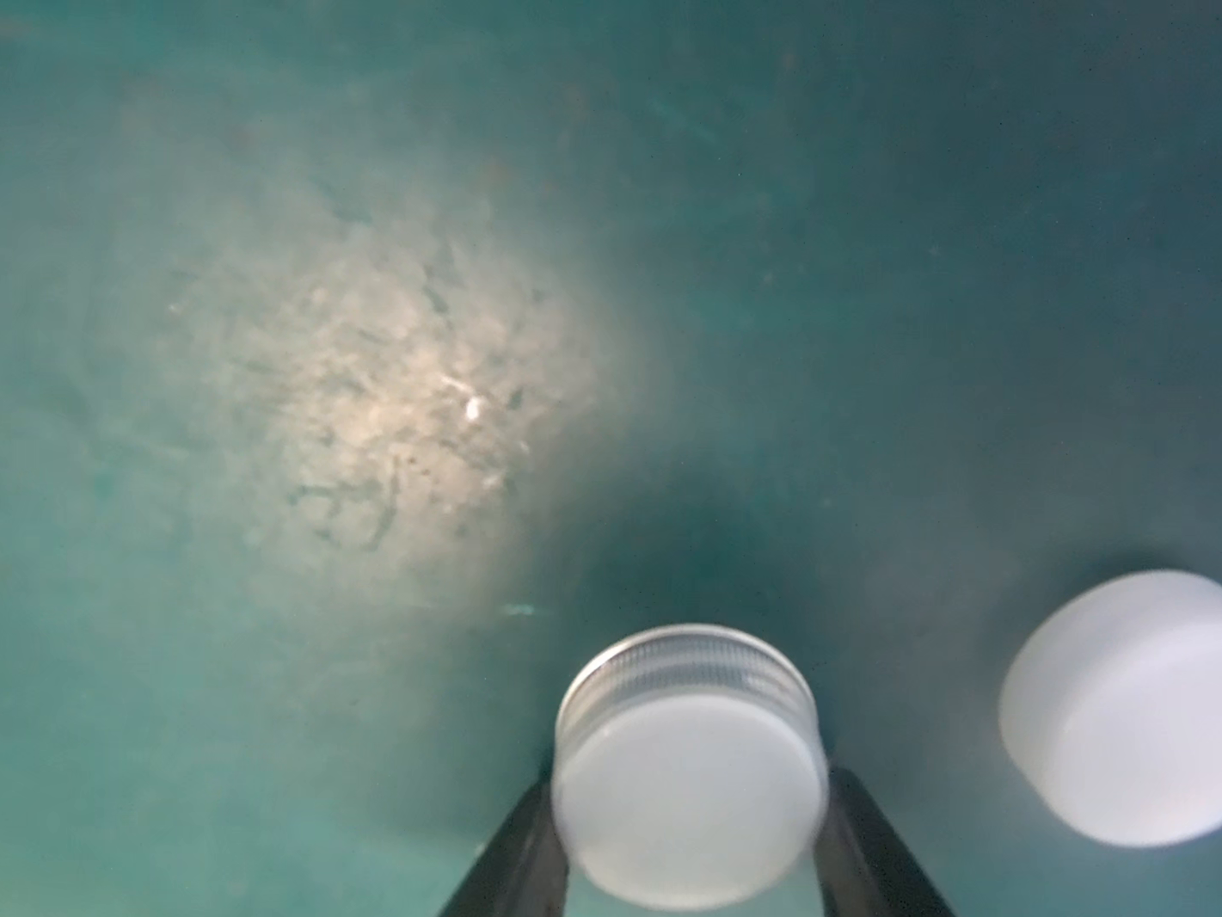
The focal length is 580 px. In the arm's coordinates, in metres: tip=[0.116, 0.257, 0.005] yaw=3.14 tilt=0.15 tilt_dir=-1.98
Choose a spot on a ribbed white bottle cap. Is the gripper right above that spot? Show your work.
Ribbed white bottle cap: pixel (689, 786)
Where the gripper would land: (676, 813)
Gap right in the picture: about 0.001 m
Gap up in the picture: about 0.017 m
Picture right, in the arm's axes = (cos(yaw), sin(yaw)) = (cos(3.14), sin(3.14)) = (-1.000, 0.002)
Picture up, in the arm's axes = (-sin(yaw), cos(yaw)) = (-0.002, -1.000)
Move = gap right * picture right + gap up * picture up = 0.001 * (-1.000, 0.002) + 0.017 * (-0.002, -1.000) = (-0.001, -0.017) m
New position = tip + move = (0.116, 0.257) + (-0.001, -0.017) = (0.115, 0.240) m
Distance to move = sqrt((-0.001)^2 + (-0.017)^2) = 0.017 m
Lined up (within 0.02 m)? 0.017 < 0.02, so yes
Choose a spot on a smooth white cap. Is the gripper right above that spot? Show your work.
Smooth white cap: pixel (1157, 705)
Where the gripper would land: (676, 813)
Gap right in the picture: about 0.063 m
Gap up in the picture: about 0.028 m
Picture right, in the arm's axes = (cos(yaw), sin(yaw)) = (cos(3.14), sin(3.14)) = (-1.000, 0.002)
Picture up, in the arm's axes = (-sin(yaw), cos(yaw)) = (-0.002, -1.000)
Move = gap right * picture right + gap up * picture up = 0.063 * (-1.000, 0.002) + 0.028 * (-0.002, -1.000) = (-0.063, -0.028) m
New position = tip + move = (0.116, 0.257) + (-0.063, -0.028) = (0.053, 0.229) m
Distance to move = sqrt((-0.063)^2 + (-0.028)^2) = 0.069 m
Lined up (within 0.02 m)? 0.069 >= 0.02, so no
